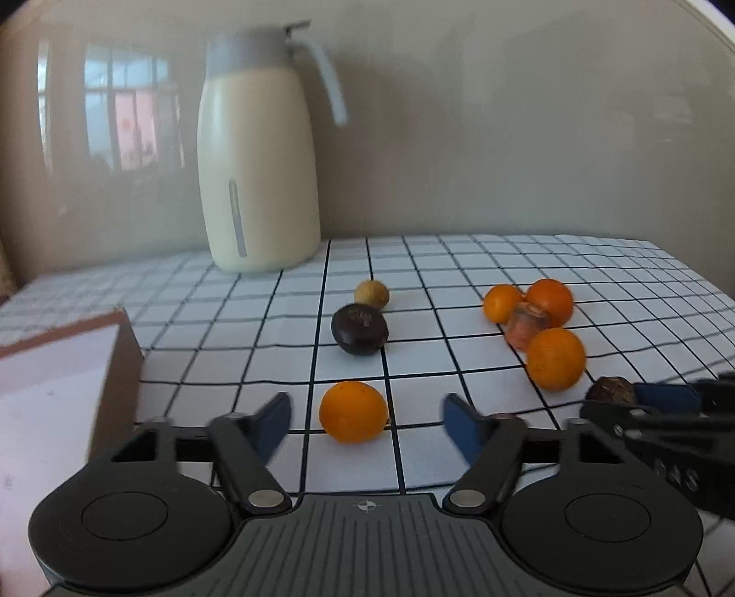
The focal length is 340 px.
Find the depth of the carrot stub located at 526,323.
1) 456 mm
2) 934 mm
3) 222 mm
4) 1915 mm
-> 3)
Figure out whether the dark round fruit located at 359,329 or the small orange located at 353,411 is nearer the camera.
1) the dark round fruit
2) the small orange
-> 2)
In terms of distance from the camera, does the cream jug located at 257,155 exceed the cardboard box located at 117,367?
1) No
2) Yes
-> 2)
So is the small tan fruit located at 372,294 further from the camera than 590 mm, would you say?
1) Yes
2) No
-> 2)
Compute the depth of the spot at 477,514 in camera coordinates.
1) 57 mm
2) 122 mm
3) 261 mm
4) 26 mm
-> 1)
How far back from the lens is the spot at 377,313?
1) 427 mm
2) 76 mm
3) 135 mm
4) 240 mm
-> 4)
